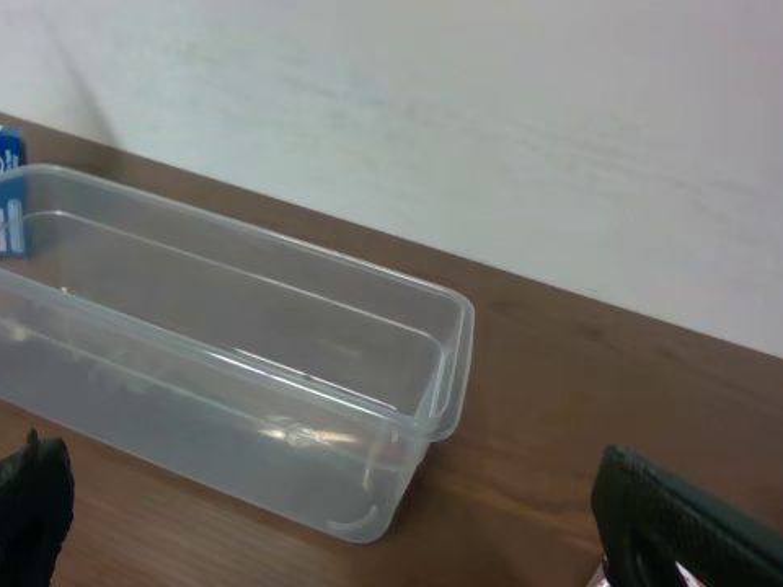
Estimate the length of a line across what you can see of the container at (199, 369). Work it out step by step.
True span ≈ 15.3 cm
Edge pixels: (123, 448), (202, 211)
Span in the image = √((202 − 123)² + (448 − 211)²) = 250 px
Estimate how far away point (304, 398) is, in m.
0.227
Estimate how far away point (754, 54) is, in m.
0.442
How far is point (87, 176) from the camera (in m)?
0.364
